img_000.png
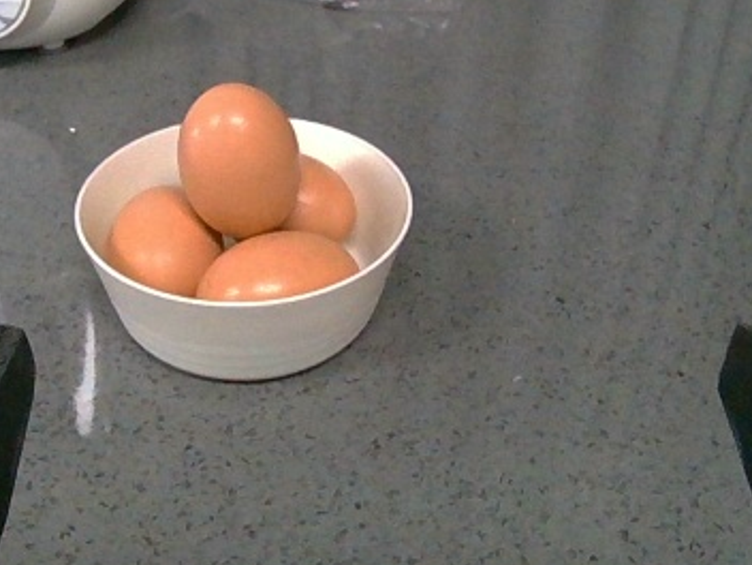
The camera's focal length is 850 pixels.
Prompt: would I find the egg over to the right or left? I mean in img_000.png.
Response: left

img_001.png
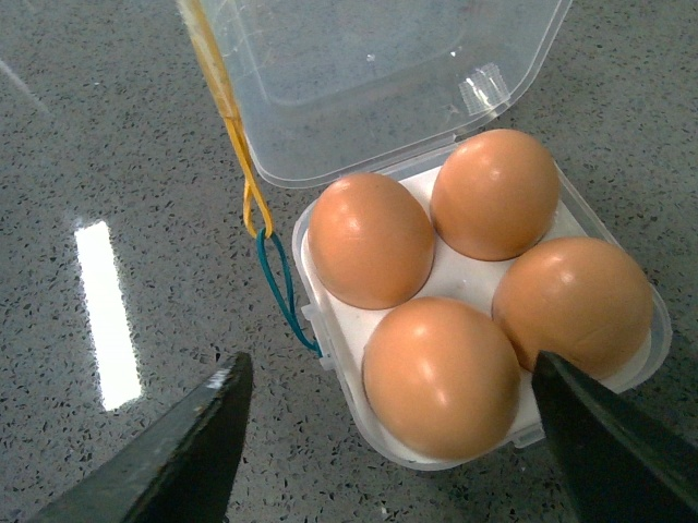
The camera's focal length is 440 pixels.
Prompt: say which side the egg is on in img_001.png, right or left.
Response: right

